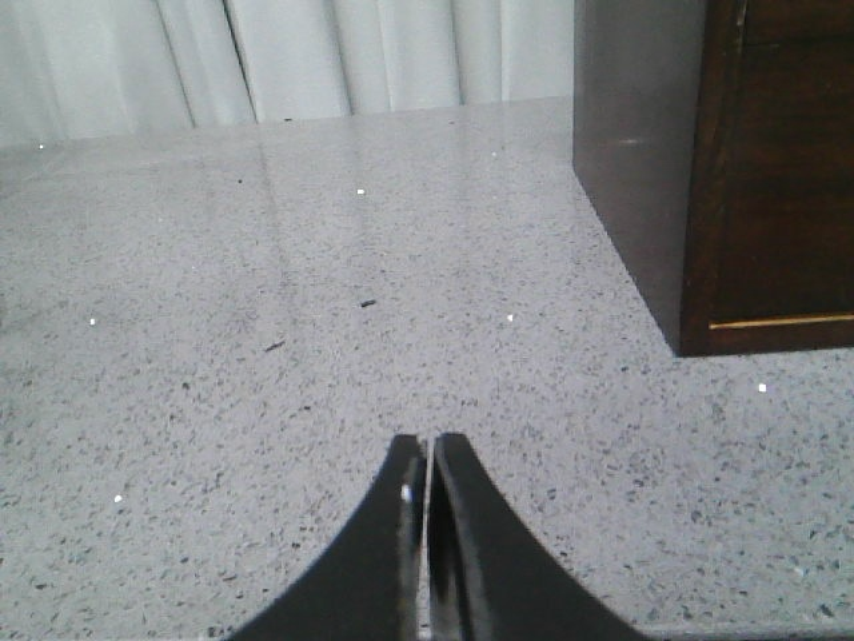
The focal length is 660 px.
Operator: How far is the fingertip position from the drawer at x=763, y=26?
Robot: 180 millimeters.
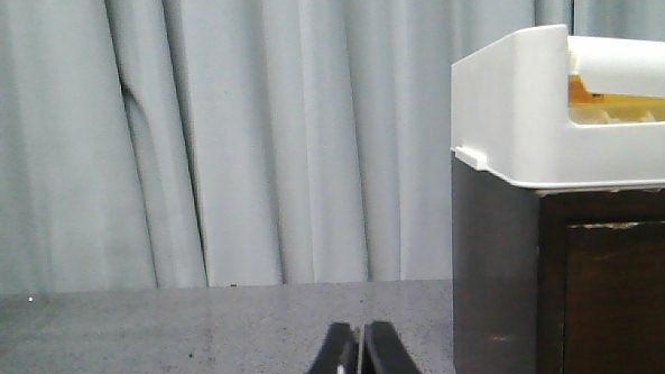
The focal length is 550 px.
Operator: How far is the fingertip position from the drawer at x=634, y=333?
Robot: 186 millimeters.
